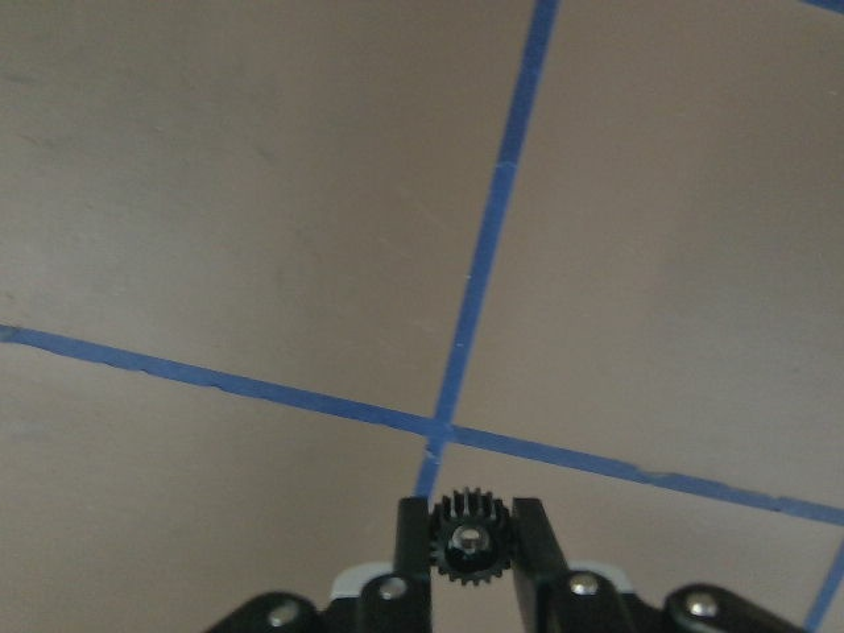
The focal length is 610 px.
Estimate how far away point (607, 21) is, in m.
0.266
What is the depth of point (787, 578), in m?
0.346
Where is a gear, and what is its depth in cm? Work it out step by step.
Pixel: (470, 524)
Opposite edges: (469, 489), (473, 583)
Size in pixels = sqrt((473 - 469)^2 + (583 - 489)^2) = 94 px
Actual size: about 2.1 cm
Depth = focal length * actual size / size in pixels = 610 * 2.1 / 94 = 13.6 cm
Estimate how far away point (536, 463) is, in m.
0.324
